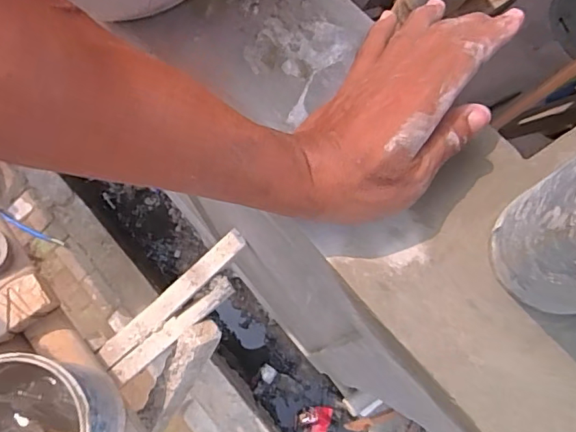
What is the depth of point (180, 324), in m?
0.861
